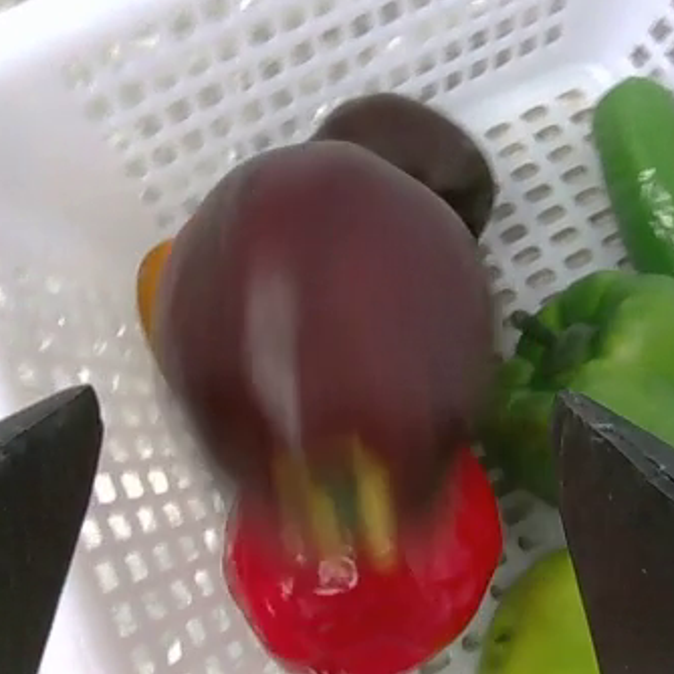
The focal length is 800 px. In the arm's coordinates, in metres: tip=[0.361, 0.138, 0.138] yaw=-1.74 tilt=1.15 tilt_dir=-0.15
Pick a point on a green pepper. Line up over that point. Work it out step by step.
Green pepper: at (648, 348)
Where the gripper would land: (322, 415)
Offset right in the picture ≈ 0.080 m
Offset up in the picture ≈ 0.025 m
Picture right, in the arm's axes = (cos(yaw), sin(yaw)) = (cos(-1.74), sin(-1.74)) = (-0.168, -0.986)
Picture up, in the arm's axes = (-sin(yaw), cos(yaw)) = (0.986, -0.168)
Move = offset right × picture right + offset up × picture up = 0.080 × (-0.168, -0.986) + 0.025 × (0.986, -0.168) = (0.011, -0.083) m
Target = tip + move = (0.361, 0.138) + (0.011, -0.083) = (0.372, 0.055) m
Distance to move = √(0.011² + (-0.083)²) = 0.084 m
Lined up to begin with (within 0.02 m)? 0.084 ≥ 0.02, so no
